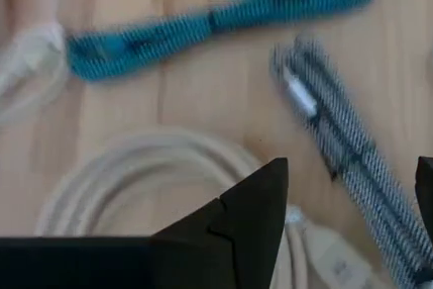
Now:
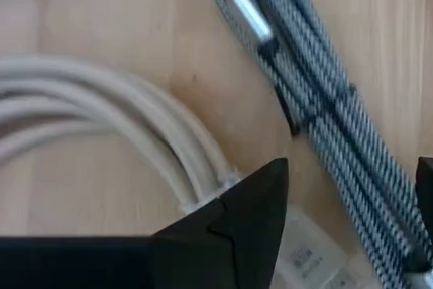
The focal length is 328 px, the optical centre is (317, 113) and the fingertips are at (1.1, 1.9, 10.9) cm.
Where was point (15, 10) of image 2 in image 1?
[143, 95]
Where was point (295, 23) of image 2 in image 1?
[331, 100]
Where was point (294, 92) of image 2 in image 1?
[332, 149]
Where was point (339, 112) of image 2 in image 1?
[364, 162]
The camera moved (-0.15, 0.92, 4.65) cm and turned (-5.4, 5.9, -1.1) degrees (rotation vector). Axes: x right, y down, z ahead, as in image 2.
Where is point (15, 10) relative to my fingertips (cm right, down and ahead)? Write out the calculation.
Same point in image 1: (143, 95)
Lens distortion: small
Without the rotation = (143, 95) rotated by (5.4, -5.9, 1.1) degrees = (96, 58)
Parallax in x = 96 − 15 = 81 px
Pixels from centre = 96 − 317 = -221 px
Depth = (focal length × move right − pixels from centre × move ahead) ÷ parallax = (328 × (-0.15) − (-221) × 4.65) ÷ 81 = (-49.2 − (-1027.65)) ÷ 81 = 978.45 ÷ 81 = 12.1 cm
Right of the camera ≈ -11.3 cm
Down from the camera ≈ -3.8 cm
Offset = (right, down, depth) − fingertips = (-11.3, -3.8, 12.1) − (1.1, 1.9, 10.9) = (-12.4, -5.7, 1.2) cm
Would closing now pinch that exact spot? no
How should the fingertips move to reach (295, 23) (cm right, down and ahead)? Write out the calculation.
Same point in image 1: (331, 100)
Lens distortion: small
Without the rotation = (331, 100) rotated by (5.4, -5.9, 1.1) degrees = (298, 69)
Parallax in y = 69 − 23 = 46 px
Pixels from centre = 69 − 113 = -44 px
Depth = (focal length × move down − pixels from centre × move ahead) ÷ parallax = (328 × 0.92 − (-44) × 4.65) ÷ 46 = (301.76 − (-204.6)) ÷ 46 = 506.36 ÷ 46 = 11.0 cm
Right of the camera = (x − centre x) × depth ÷ focal length = (295 − 317) × 11.0 ÷ 328 = -0.7 cm
Down from the camera = (y − centre y) × depth ÷ focal length = (23 − 113) × 11.0 ÷ 328 = -3.0 cm
Offset = (right, down, depth) − fingertips = (-0.7, -3.0, 11.0) − (1.1, 1.9, 10.9) = (-1.8, -4.9, 0.1) cm
Would closing now pinch that exact spot? no
